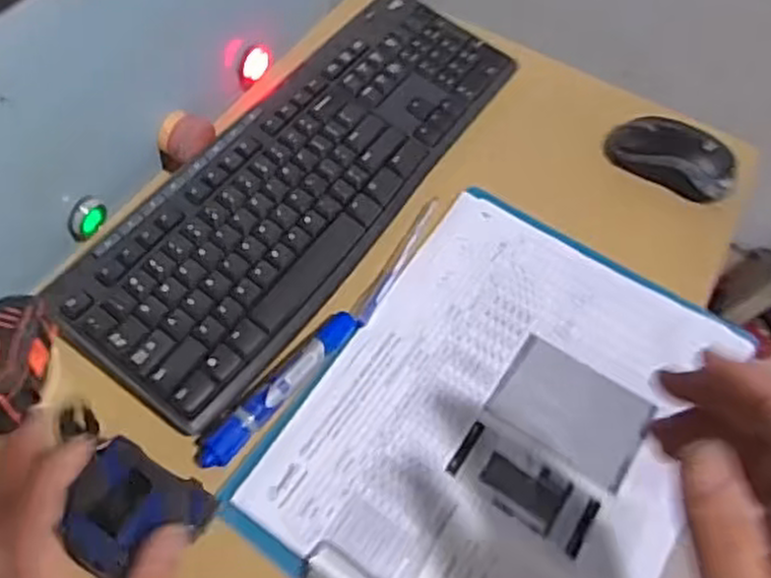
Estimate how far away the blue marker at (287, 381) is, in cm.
48.7
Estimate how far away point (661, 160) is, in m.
0.597
